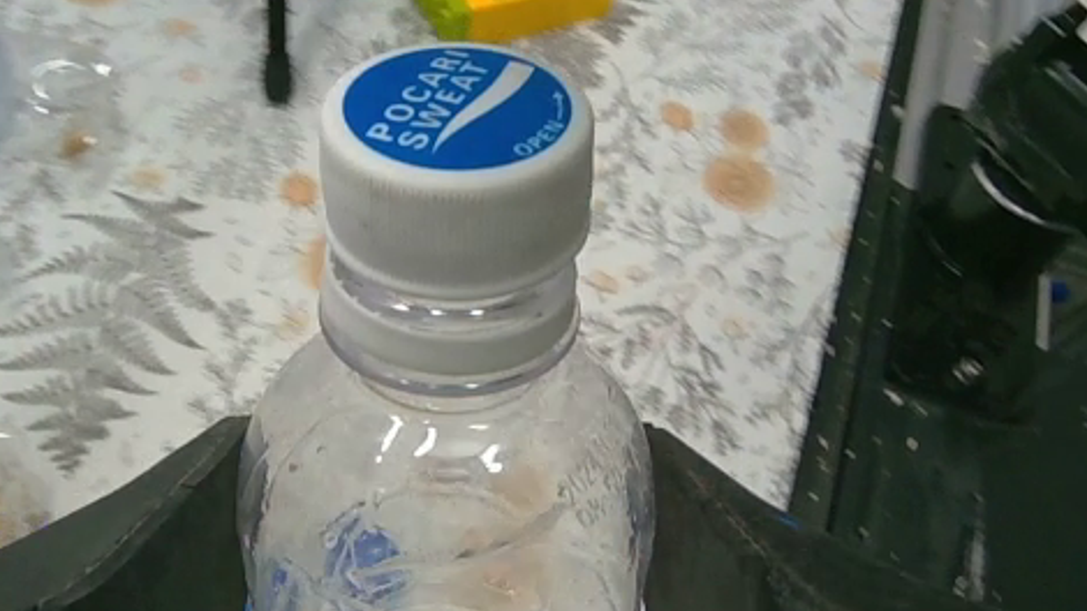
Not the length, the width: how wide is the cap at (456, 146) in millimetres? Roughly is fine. 28
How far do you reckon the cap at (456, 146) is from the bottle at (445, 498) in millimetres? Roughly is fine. 43
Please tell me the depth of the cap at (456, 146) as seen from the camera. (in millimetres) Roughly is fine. 91
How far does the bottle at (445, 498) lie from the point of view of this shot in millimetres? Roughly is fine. 109
